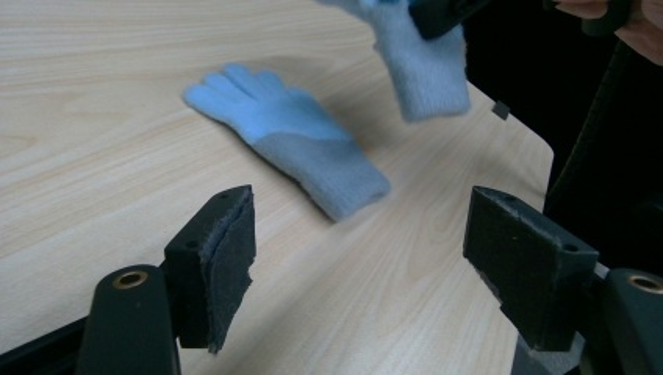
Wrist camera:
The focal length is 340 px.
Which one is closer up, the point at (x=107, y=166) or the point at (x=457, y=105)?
the point at (x=107, y=166)
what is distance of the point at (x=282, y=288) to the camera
15.3 centimeters
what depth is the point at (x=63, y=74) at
17.7 centimeters
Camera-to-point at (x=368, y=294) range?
17.0 centimeters
